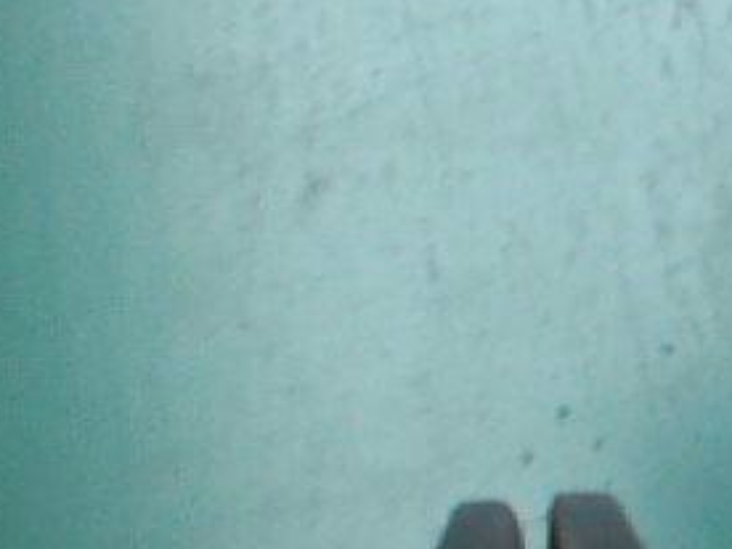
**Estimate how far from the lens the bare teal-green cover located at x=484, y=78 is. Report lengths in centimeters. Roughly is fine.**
32 centimeters.

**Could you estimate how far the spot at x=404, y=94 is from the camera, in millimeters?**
314 millimeters.

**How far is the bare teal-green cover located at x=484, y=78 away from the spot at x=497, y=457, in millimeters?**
94 millimeters.

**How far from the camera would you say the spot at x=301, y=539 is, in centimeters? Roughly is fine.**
28 centimeters.

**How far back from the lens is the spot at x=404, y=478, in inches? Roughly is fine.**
11 inches.

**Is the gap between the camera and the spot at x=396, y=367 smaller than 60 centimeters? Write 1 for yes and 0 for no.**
1

